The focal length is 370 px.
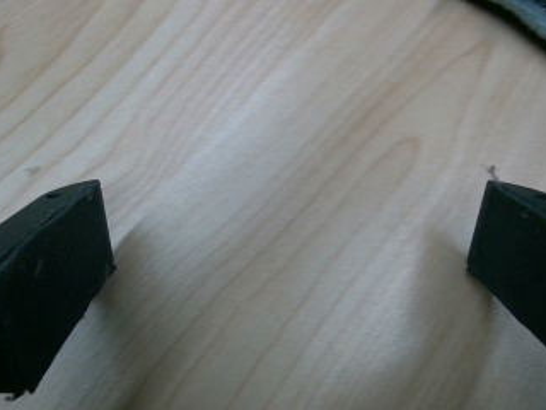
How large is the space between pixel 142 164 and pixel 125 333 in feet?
0.15

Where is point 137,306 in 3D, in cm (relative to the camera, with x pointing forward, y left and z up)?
(9.2, 3.4, -2.6)

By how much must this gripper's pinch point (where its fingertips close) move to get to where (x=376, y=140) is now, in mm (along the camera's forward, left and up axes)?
(1, -24, 21)

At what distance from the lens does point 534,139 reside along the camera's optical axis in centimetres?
11.4

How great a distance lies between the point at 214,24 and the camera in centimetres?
12.8

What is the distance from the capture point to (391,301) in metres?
0.10

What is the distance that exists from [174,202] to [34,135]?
49mm

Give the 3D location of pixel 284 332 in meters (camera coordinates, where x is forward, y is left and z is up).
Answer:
(0.091, -0.003, -0.031)

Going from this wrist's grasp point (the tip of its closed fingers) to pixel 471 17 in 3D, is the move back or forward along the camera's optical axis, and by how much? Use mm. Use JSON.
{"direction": "forward", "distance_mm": 21}

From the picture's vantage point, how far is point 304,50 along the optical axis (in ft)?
0.41

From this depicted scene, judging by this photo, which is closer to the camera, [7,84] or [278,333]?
[278,333]

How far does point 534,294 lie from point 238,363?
6.4 cm

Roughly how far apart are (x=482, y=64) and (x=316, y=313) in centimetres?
10.0

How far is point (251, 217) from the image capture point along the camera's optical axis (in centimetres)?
10.2

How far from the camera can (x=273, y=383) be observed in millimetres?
87

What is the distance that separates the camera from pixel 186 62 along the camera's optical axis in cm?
12.2

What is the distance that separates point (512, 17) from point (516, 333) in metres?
0.11

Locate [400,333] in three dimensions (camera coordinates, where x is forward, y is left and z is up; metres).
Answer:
(0.092, -0.031, -0.032)

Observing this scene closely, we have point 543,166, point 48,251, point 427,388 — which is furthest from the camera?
point 543,166

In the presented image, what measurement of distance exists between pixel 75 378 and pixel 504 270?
9.9cm

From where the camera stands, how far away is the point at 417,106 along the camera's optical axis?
0.12m

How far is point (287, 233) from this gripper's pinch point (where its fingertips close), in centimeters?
1.3

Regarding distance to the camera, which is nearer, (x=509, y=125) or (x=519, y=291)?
(x=519, y=291)

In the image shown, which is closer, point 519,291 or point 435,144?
point 519,291

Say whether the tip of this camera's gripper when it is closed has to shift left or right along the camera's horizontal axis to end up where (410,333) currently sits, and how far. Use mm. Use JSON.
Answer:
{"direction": "right", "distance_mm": 27}

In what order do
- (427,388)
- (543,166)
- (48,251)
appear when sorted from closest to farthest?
(48,251), (427,388), (543,166)

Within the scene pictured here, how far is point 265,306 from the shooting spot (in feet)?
0.31
